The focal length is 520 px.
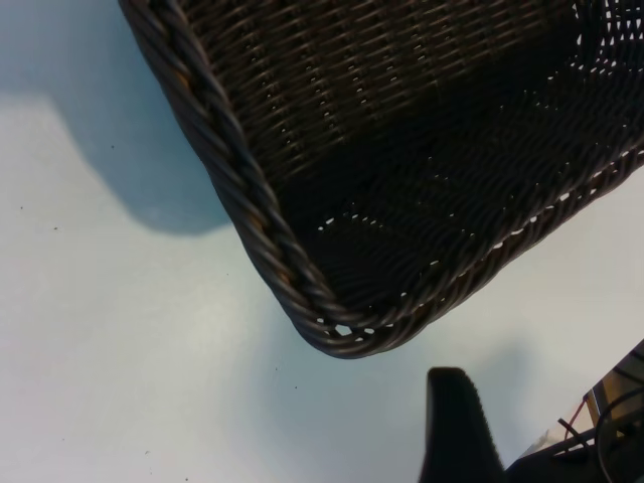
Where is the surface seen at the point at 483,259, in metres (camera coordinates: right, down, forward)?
(0.041, 0.008, 0.137)

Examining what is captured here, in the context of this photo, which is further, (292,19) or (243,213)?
(292,19)

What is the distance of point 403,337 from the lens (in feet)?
0.420

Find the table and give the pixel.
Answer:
(110, 333)

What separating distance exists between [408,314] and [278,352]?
0.086 metres

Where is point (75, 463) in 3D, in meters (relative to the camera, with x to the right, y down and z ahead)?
(-0.084, 0.078, 0.175)

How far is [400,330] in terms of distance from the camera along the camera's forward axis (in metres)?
0.127

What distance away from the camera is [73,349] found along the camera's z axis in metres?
0.162

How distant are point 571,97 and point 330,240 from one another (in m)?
0.103

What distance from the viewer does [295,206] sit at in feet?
0.535

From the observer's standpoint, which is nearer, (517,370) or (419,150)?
(419,150)

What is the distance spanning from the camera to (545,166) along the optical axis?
0.511 ft

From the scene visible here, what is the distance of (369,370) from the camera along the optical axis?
0.745 feet

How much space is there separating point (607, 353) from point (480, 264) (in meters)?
0.239

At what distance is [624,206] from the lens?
11.64 inches

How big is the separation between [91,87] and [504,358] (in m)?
0.233

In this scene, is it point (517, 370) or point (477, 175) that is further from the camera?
point (517, 370)

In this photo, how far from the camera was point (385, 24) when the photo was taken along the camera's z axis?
16.7 cm
